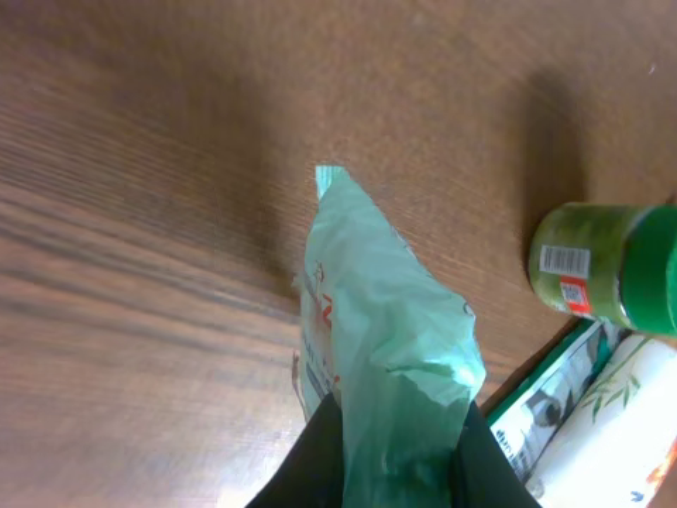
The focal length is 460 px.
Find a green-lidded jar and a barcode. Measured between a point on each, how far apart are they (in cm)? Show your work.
Green-lidded jar: pixel (628, 261), depth ~ 21.9 cm
Barcode: pixel (562, 260), depth ~ 25.0 cm
Difference across the image ~ 2.1 cm
Depth difference = 25.0 - 21.9 = 3.1 cm
Distance = sqrt(difference across the image**2 + depth difference**2) = sqrt(2.1**2 + 3.1**2) = 3.7 cm
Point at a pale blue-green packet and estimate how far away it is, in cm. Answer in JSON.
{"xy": [389, 352], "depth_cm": 8.0}
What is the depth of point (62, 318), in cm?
15.5
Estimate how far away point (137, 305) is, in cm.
16.7
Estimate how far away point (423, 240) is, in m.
0.234
